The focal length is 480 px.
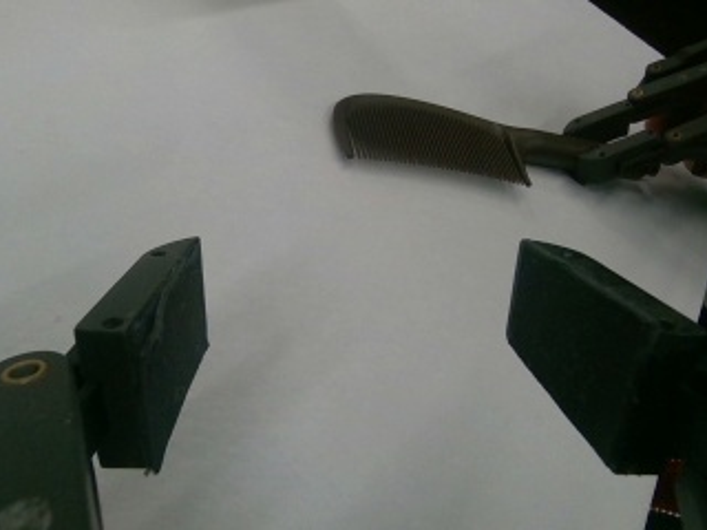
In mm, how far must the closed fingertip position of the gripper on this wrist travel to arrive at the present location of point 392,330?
76

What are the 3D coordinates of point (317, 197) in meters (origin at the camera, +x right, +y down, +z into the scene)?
(-0.016, -0.029, 0.204)

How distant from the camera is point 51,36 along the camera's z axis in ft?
0.620

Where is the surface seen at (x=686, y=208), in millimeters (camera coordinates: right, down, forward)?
(221, -38, 340)

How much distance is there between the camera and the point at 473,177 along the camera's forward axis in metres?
0.260

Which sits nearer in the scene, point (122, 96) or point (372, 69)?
point (122, 96)

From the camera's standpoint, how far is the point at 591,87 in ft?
1.276

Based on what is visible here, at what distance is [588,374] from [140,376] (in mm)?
72

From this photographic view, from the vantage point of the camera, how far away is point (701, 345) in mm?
74

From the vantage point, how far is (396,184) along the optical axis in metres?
0.231

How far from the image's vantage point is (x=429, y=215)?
22.8cm

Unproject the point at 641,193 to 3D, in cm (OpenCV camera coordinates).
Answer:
(18.5, -4.7, 32.7)

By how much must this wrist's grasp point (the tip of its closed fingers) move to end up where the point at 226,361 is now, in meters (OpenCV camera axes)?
(-0.040, 0.028, 0.036)

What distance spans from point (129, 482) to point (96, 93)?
14.7cm

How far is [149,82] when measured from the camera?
19.8 centimetres

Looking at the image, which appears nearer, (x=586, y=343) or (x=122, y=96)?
(x=586, y=343)

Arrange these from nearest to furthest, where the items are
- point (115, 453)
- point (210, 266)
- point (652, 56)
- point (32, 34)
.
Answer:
point (115, 453), point (210, 266), point (32, 34), point (652, 56)

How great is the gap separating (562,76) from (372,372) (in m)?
0.317

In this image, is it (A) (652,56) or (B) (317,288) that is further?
(A) (652,56)

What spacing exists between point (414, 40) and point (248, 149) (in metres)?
0.172

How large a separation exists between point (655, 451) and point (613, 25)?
0.532 m

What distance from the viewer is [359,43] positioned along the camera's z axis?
0.287 meters

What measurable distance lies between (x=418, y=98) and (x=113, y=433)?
0.257 m

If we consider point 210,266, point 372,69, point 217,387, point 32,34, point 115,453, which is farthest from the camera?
point 372,69

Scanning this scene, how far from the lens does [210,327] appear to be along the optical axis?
15.1cm

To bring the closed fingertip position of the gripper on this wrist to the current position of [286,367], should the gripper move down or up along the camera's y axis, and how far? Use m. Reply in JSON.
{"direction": "down", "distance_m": 0.032}

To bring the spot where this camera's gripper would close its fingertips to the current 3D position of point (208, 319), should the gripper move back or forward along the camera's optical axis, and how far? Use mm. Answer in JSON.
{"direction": "forward", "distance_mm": 41}
